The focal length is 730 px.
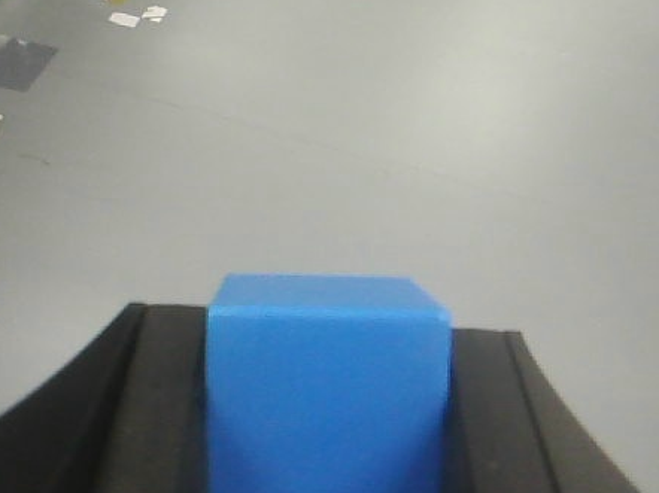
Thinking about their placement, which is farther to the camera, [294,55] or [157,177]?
[294,55]

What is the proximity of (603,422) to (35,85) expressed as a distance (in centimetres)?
125.3

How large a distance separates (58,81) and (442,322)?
5.262 feet

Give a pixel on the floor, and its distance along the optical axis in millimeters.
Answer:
(476, 112), 1667 millimeters

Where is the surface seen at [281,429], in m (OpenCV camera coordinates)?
(-0.007, 0.026, 0.107)

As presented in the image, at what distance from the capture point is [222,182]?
141.4cm

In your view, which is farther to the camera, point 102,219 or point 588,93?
point 588,93

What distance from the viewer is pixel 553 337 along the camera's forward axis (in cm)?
127.5

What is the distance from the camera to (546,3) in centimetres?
203.2

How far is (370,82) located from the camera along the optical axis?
1.689 m

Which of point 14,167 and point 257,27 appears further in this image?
point 257,27

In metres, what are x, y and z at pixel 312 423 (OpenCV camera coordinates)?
(-0.002, 0.025, 0.107)

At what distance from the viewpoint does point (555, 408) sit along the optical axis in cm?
10.0

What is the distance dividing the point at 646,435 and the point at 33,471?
1211 mm

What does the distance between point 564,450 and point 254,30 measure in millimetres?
1774

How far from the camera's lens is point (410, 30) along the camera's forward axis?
6.082 ft

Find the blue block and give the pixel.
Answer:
[327,432]

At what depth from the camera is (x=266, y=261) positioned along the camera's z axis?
129.9cm

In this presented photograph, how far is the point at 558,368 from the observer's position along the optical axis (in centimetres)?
123.1
